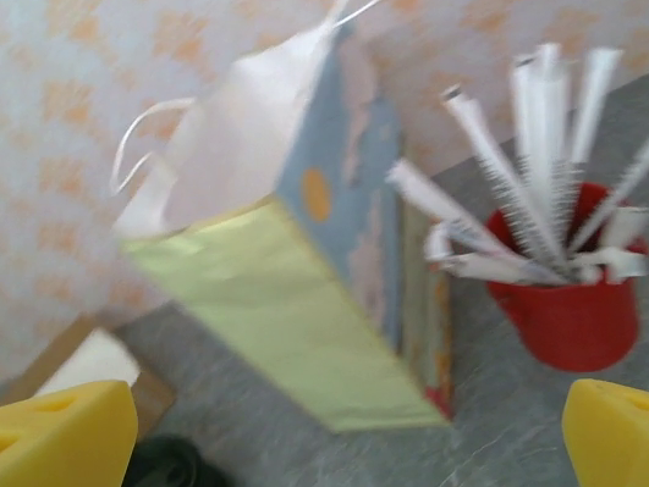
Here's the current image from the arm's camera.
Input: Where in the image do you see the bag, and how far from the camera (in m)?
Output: x=318, y=286, 0.262 m
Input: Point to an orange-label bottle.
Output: I don't see an orange-label bottle.
